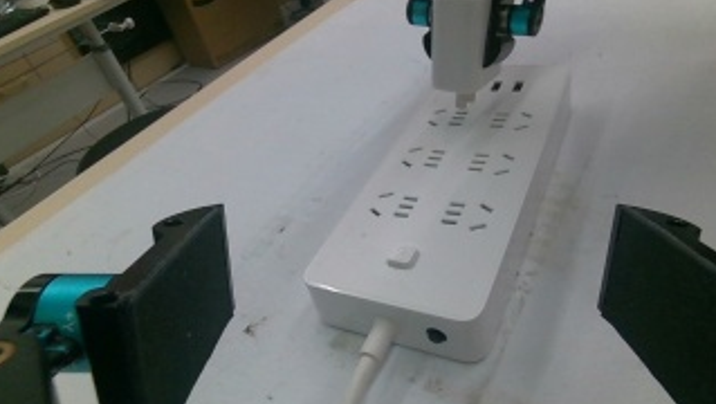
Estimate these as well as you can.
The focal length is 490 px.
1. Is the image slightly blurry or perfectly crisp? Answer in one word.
Blurry
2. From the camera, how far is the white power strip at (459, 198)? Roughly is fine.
10 inches
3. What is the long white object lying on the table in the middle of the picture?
A power strip
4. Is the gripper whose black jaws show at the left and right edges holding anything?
No, its jaws are open with nothing gripped between them.
